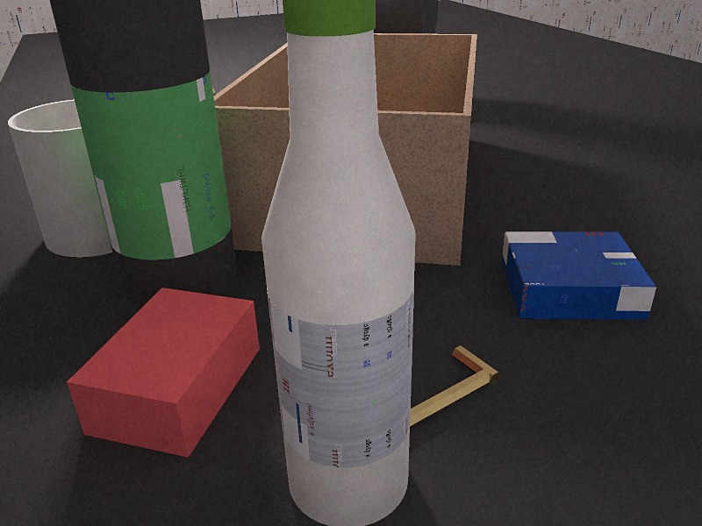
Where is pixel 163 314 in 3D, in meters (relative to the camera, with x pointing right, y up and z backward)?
(-0.113, -0.031, -0.375)

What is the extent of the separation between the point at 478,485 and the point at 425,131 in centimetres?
24.3

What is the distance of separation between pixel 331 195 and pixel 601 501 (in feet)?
0.67

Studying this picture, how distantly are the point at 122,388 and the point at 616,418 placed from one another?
0.869 ft

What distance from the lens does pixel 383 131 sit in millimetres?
446

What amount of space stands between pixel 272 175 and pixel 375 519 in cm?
27.7

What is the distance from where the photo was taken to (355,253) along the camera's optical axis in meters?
0.22

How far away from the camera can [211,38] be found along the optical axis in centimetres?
135.2

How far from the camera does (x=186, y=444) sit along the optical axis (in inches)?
12.70

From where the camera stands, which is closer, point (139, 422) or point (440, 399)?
point (139, 422)

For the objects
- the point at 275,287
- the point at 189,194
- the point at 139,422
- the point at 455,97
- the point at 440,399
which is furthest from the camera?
the point at 455,97

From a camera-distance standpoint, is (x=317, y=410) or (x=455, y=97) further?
(x=455, y=97)

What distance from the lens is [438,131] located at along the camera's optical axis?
17.27 inches

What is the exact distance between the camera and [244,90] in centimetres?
54.0

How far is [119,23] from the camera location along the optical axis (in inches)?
13.84

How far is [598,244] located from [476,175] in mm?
211

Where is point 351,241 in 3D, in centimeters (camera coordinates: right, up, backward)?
(0.0, 0.7, -21.6)

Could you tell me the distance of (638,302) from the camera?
413 millimetres

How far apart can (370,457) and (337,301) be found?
8.3cm

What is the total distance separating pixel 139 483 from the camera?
312mm

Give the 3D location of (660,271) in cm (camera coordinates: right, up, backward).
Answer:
(23.6, -0.6, -47.4)

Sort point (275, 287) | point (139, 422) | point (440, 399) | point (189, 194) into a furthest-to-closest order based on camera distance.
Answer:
point (189, 194), point (440, 399), point (139, 422), point (275, 287)
